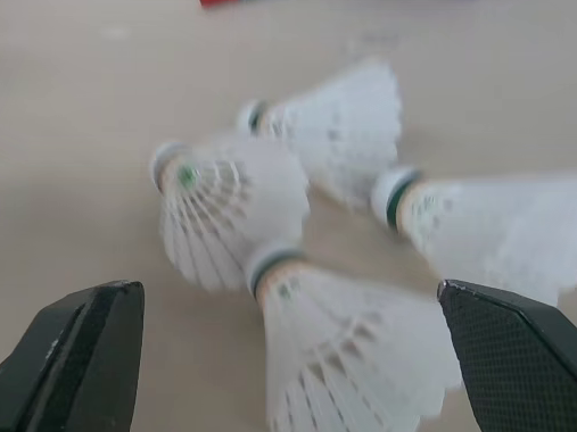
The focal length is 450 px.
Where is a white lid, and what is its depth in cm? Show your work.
Position in the image: (387, 183)
Edges: (374, 214), (403, 166)
Size in pixels = √((403 − 374)² + (214 − 166)²) = 56 px
True size ≈ 2.3 cm
Distance = focal length × true size / size in pixels = 450 × 2.3 / 56 = 18.5 cm
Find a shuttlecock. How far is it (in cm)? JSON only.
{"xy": [362, 359], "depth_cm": 11.9}
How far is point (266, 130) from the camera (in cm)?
19.7
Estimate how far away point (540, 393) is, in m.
0.067
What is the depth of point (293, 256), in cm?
15.0
